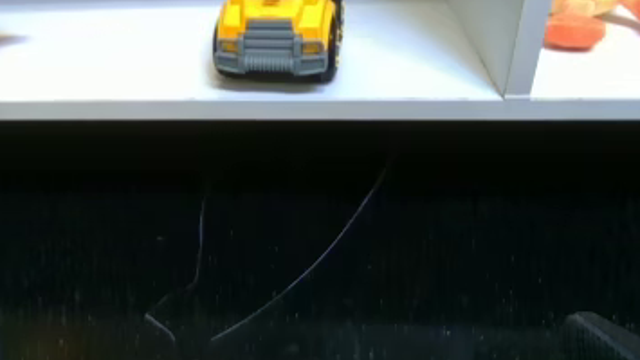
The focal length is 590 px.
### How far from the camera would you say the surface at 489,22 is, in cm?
32.1 centimetres or so.

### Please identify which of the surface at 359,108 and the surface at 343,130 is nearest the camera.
The surface at 359,108 is closest.

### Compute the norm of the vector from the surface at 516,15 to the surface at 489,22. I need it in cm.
Around 4.0 centimetres, point to point.

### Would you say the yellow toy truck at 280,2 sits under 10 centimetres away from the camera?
Nope

